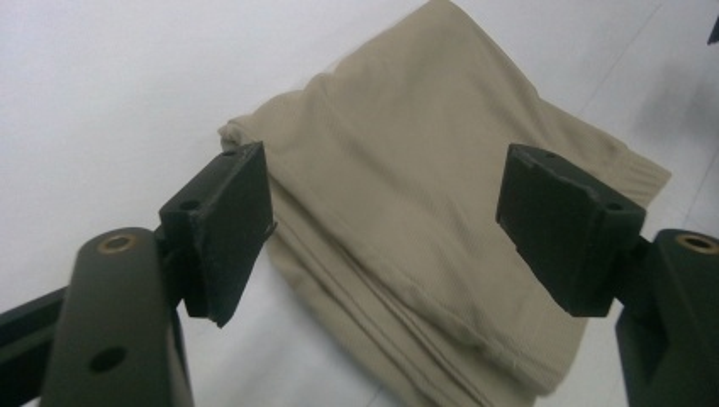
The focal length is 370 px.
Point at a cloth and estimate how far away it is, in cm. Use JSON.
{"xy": [387, 139], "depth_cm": 18.6}
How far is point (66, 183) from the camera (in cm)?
17.1
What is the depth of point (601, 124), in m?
0.25
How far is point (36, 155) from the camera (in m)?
0.17
